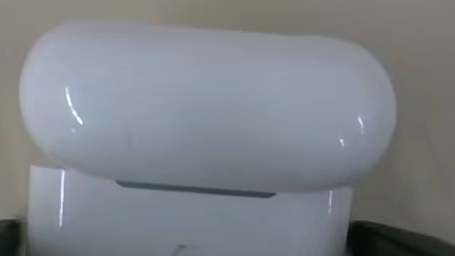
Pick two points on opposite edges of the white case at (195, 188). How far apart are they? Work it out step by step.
Real span ≈ 5.0 cm
Edge pixels: (31, 177), (350, 200)
Apparent span = √((350 - 31)² + (200 - 177)²) = 320 px
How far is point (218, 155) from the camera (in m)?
0.075
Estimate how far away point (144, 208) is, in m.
0.086
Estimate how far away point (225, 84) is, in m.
0.073
